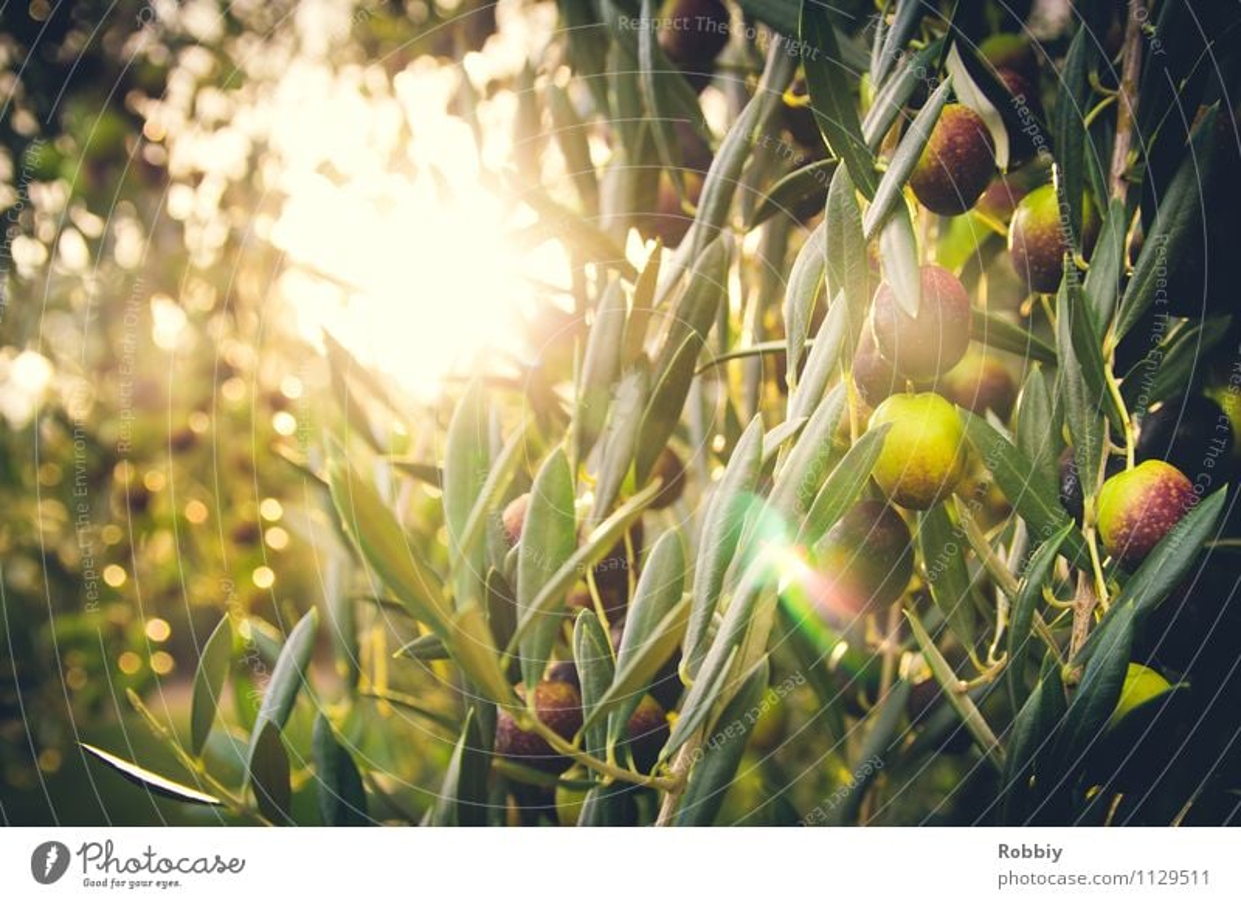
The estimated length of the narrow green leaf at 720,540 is 0.052 m.
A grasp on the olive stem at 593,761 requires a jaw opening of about 0.002 m.
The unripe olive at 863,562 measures 0.019 m across.
